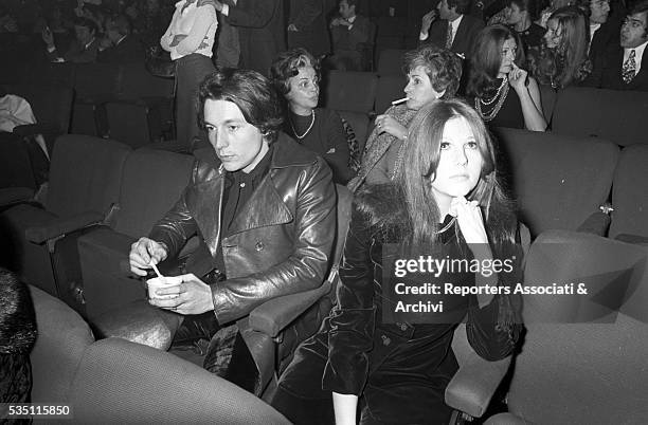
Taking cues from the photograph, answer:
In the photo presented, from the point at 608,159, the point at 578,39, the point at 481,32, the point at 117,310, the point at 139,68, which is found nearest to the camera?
the point at 117,310

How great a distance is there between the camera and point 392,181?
1.42m

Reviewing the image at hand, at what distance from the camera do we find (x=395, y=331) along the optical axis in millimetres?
1331

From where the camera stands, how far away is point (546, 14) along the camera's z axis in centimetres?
427

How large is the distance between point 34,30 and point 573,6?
663 cm

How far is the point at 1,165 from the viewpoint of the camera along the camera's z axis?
3264 millimetres

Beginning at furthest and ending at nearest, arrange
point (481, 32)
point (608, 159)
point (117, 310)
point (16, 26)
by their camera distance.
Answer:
point (16, 26), point (481, 32), point (608, 159), point (117, 310)

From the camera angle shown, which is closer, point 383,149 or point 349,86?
point 383,149

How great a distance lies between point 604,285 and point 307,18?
267 centimetres

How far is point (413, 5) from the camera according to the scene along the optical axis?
7.80 meters

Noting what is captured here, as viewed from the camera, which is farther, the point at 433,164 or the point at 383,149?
the point at 383,149

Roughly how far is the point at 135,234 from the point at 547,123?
218 centimetres

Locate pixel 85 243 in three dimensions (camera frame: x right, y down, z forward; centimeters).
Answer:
(-89, 12, 213)

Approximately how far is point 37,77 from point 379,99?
3.60 metres

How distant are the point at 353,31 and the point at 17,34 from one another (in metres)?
4.40

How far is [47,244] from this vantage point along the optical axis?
224 cm

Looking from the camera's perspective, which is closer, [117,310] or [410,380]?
[410,380]

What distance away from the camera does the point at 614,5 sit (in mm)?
4195

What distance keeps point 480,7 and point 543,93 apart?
275cm

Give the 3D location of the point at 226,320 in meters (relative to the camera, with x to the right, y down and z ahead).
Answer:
(-0.26, 0.29, 1.55)

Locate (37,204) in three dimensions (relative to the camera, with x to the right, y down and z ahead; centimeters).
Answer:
(-132, -4, 265)

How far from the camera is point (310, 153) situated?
1729mm

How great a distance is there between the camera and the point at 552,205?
2279 millimetres
